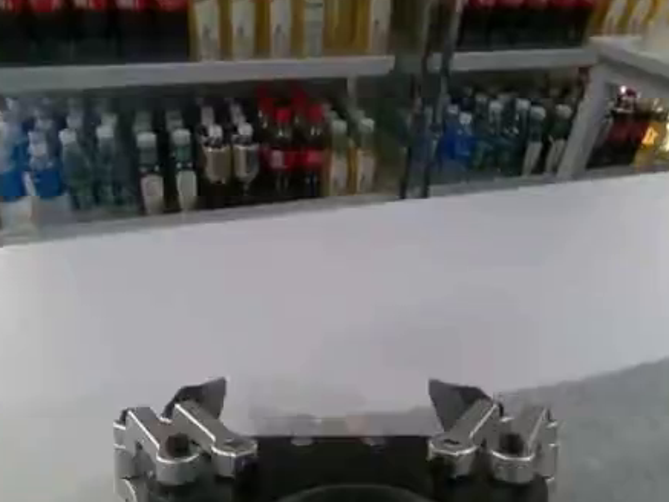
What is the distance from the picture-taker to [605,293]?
0.335 m

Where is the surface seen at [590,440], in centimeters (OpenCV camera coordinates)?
(11.7, 8.7, 23.7)

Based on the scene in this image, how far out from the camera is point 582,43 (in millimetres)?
1282

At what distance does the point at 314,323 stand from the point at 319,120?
927 millimetres

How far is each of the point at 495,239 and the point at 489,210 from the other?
42mm

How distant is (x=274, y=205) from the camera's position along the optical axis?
1194mm

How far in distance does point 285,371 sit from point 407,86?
0.981m

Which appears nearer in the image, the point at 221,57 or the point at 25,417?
the point at 25,417

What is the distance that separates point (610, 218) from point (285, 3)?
2.686 ft

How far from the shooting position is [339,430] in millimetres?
228

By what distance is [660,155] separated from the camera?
151.2cm

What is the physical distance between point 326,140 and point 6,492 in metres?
1.063

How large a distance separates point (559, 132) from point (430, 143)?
446 millimetres

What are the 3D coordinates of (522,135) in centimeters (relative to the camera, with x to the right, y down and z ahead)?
(48.9, -30.1, 136.5)

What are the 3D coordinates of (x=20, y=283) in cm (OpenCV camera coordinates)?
(-19.2, 2.0, 29.4)

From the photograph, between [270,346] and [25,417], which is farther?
[270,346]

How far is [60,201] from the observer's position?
104.3cm

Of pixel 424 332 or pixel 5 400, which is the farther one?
pixel 424 332

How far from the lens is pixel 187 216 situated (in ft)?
3.718

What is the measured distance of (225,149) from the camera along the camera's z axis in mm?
1102

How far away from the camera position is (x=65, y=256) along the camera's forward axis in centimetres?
31.9

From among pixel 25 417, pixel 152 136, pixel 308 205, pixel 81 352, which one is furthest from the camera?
pixel 308 205

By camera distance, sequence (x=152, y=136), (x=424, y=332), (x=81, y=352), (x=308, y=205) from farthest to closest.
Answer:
(x=308, y=205), (x=152, y=136), (x=424, y=332), (x=81, y=352)
